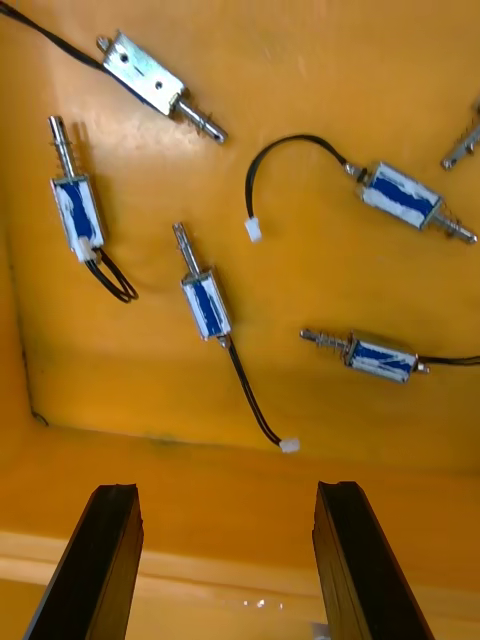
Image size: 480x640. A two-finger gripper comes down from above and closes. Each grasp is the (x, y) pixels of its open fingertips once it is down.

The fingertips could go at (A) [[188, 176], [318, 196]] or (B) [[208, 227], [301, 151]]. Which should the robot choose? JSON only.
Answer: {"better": "A", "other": "slips"}

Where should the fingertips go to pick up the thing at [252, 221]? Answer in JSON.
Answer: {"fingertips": [[219, 180], [288, 193]]}

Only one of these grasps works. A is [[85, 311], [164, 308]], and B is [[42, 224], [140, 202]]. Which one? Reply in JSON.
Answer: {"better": "B", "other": "slips"}

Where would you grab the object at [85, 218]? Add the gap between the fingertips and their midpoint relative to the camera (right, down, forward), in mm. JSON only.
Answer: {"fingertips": [[53, 225], [130, 212]], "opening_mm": 38, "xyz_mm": [-63, -41, 177]}

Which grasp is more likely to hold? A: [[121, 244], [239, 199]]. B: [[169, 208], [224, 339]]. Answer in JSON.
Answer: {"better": "B", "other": "slips"}

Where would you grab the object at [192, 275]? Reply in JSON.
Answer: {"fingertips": [[163, 288], [241, 265]]}

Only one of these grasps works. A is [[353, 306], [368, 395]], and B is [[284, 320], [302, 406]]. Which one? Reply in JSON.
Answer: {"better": "A", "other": "slips"}

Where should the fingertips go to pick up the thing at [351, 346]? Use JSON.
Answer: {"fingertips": [[341, 379], [364, 310]]}

